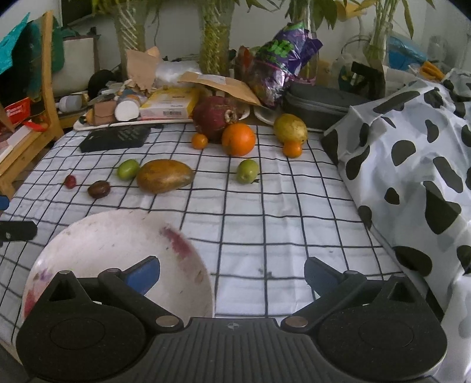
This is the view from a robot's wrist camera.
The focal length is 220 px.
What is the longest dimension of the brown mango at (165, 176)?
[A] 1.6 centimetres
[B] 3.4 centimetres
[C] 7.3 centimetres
[C]
